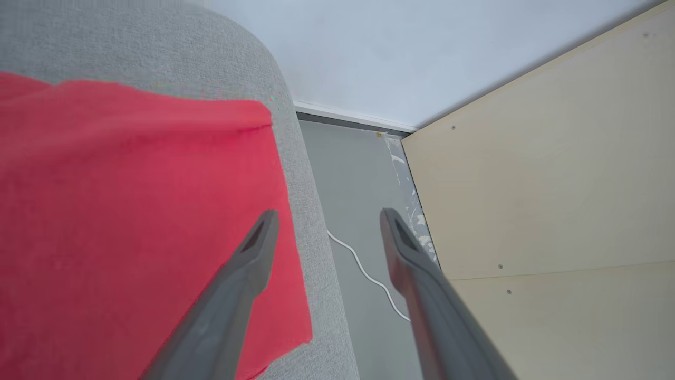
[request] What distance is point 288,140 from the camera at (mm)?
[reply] Approximately 256 millimeters.
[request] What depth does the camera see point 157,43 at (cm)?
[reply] Roughly 19.4 centimeters.
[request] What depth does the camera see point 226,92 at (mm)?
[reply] It's 223 millimeters away.
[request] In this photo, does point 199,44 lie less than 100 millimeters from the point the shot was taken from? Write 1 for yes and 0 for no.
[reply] 0
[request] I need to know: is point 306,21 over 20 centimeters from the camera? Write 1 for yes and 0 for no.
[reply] 1
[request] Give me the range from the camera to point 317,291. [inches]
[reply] It's roughly 9.1 inches from the lens.
